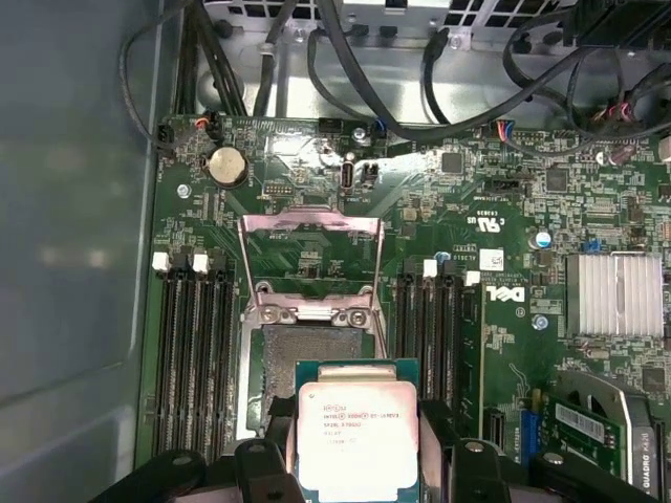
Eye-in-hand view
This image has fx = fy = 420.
Give me the range from the camera to the socket at (304, 343). A rough figure will do. Say it as you would aloud. Answer: Twenty-two centimetres.
Give me the range from the camera to the green motherboard at (503, 315). A rough figure will do. Say it as you would aloud. Answer: Twenty-two centimetres.
Give me the range from the camera to the spot at (332, 160). A rough figure will do. Say it as you would aloud. Answer: Twenty-three centimetres.
Give me the range from the camera to the spot at (242, 390). A rough figure will do. Say it as you would aloud. Answer: Twenty-two centimetres.
Give me the range from the camera to the spot at (473, 397). A rough figure will do. Say it as you would aloud. Answer: Nineteen centimetres.
